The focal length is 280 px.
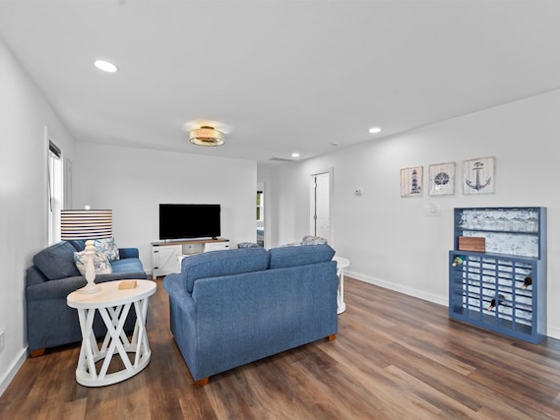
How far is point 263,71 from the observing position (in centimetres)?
231

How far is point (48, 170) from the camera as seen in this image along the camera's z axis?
2923mm

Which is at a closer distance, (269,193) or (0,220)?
(0,220)

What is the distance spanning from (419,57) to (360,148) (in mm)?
2821

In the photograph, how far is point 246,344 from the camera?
2.12 meters

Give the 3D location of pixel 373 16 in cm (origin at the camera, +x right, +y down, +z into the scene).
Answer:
(55, -114, 166)

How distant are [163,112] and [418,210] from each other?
11.7 ft

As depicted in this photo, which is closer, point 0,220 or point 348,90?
point 0,220

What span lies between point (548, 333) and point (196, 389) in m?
3.34

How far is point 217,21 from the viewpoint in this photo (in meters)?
1.69

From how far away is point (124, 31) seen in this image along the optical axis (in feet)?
5.79

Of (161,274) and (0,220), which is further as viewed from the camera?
(161,274)

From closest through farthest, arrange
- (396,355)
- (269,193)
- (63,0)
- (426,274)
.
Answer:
(63,0) < (396,355) < (426,274) < (269,193)

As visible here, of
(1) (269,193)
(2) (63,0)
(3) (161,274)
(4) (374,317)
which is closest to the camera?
(2) (63,0)

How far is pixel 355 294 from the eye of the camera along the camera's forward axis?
413 centimetres

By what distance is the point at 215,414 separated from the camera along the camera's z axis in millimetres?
1702

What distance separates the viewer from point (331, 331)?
8.63ft

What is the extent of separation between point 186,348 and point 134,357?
22.5 inches

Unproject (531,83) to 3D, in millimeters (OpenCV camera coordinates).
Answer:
(2289, -1156, 2608)

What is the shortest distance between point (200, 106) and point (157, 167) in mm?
2669

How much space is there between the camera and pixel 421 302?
380 cm

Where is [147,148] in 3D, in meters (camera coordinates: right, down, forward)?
(-2.44, -1.14, 5.06)

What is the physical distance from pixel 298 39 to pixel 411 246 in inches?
129
